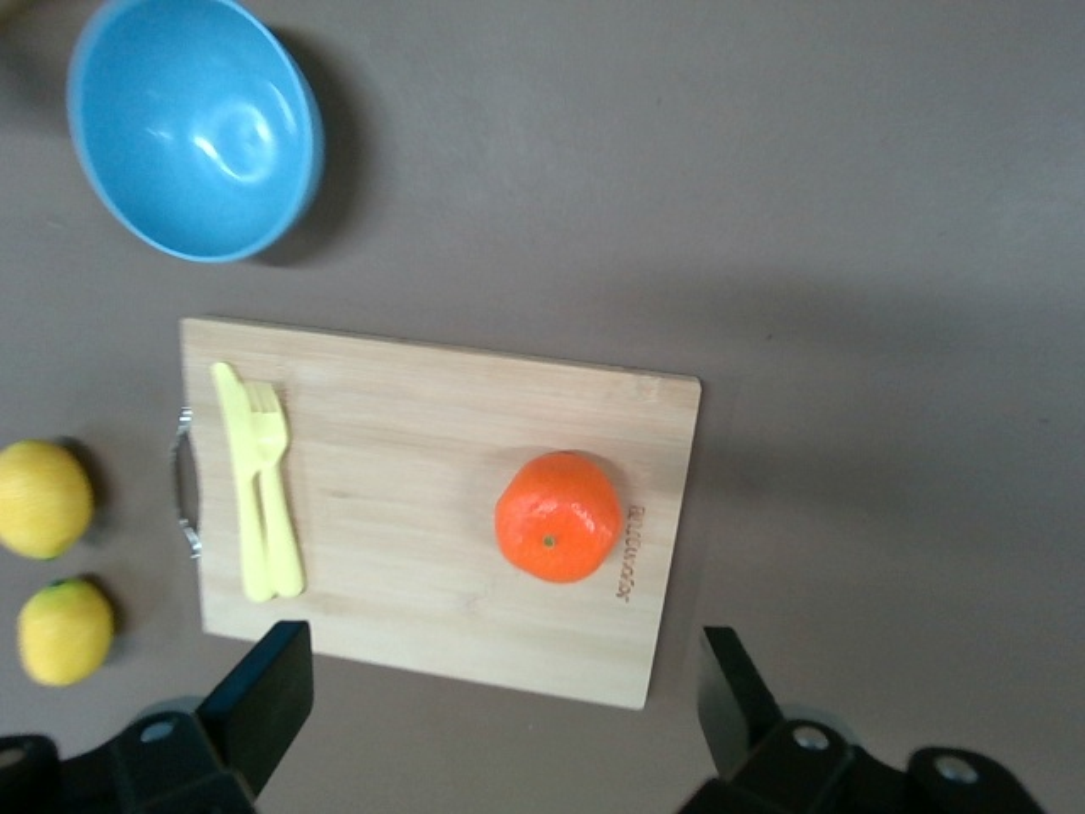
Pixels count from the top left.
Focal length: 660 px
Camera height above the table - 39.7 cm.
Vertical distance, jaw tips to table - 25.9 cm.
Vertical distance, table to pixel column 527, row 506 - 6.5 cm.
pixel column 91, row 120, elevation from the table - 5.0 cm.
